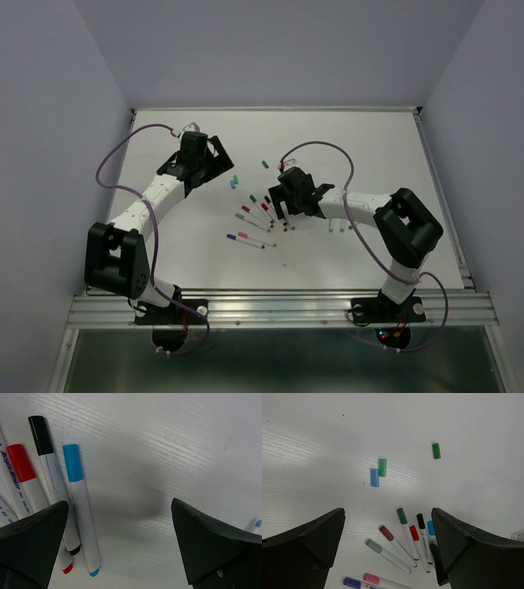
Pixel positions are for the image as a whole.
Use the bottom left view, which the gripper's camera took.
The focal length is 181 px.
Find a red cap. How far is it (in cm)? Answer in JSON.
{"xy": [21, 462], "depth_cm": 14.6}
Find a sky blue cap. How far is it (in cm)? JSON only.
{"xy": [72, 462], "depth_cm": 14.9}
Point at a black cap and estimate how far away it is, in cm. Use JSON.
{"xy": [40, 435], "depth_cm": 14.3}
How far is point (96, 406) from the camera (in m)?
0.147
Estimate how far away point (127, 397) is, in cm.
14.7
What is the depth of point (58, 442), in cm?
15.0
